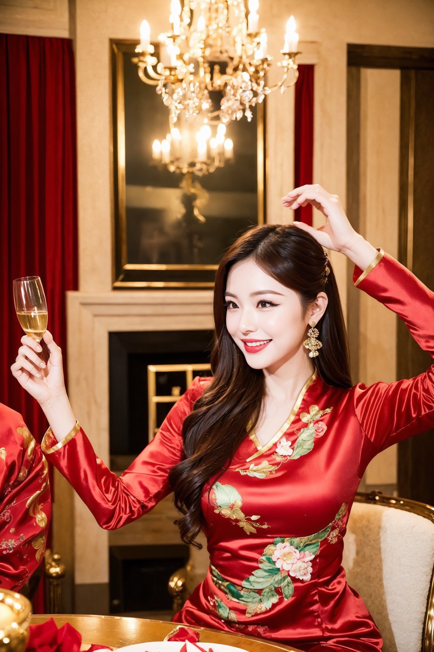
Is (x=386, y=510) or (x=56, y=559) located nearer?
(x=386, y=510)

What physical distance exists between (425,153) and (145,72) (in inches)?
73.9

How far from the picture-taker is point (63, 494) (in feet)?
11.2

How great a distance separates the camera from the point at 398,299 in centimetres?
151

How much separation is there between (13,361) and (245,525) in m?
2.31

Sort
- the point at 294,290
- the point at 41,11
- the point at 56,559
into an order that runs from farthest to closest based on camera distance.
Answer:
the point at 41,11 → the point at 56,559 → the point at 294,290

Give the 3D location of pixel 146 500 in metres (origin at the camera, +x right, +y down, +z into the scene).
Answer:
(-0.18, 0.45, 1.60)

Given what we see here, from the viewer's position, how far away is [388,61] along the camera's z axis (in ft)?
12.8

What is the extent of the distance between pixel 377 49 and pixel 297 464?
3156 mm

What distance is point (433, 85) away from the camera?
4008 mm

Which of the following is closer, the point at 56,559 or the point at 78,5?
the point at 56,559

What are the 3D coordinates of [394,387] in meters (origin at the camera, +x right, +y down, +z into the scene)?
(0.44, 0.15, 1.55)

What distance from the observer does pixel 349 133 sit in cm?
391

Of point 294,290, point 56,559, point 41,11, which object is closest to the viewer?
point 294,290

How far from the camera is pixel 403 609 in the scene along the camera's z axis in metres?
1.57

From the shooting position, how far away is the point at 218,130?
3.23m

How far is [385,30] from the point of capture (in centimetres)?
376

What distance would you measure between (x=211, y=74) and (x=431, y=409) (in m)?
2.80

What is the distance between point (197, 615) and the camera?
1.55 metres

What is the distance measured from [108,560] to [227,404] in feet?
7.17

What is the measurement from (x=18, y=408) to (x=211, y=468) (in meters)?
2.13

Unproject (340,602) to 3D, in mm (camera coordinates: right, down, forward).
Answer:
(301, 674, 1511)

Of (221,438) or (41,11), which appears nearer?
(221,438)
